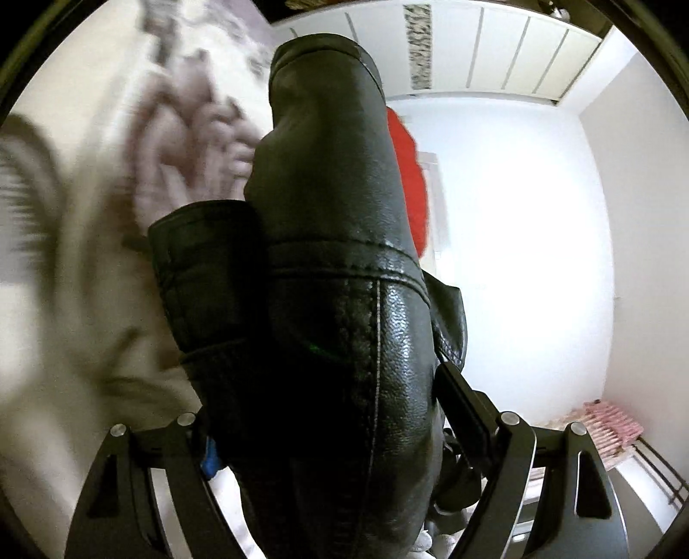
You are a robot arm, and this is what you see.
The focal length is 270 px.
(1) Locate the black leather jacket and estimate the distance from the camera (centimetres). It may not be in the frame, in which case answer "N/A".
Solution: [336, 266], 8 centimetres
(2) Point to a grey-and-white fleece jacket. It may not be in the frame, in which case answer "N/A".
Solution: N/A
